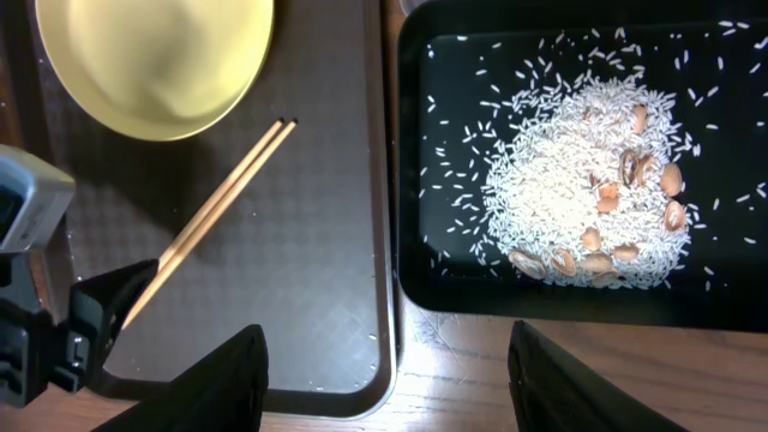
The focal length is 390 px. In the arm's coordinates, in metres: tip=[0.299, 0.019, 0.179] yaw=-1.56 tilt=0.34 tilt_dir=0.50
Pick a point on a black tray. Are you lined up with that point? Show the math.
Black tray: pixel (444, 264)
Spot straight below the gripper: (425, 229)
Gap right in the picture: about 0.015 m
Gap up in the picture: about -0.025 m
Picture right, in the arm's axes = (cos(yaw), sin(yaw)) = (cos(-1.56), sin(-1.56)) = (0.011, -1.000)
Picture up, in the arm's axes = (-sin(yaw), cos(yaw)) = (1.000, 0.011)
Move = gap right * picture right + gap up * picture up = 0.015 * (0.011, -1.000) + (-0.025) * (1.000, 0.011) = (-0.025, -0.015) m
Target = tip + move = (0.299, 0.019) + (-0.025, -0.015) = (0.274, 0.004) m
Distance to move = sqrt((-0.025)^2 + (-0.015)^2) = 0.029 m
Lined up (within 0.02 m)? 0.029 >= 0.02, so no
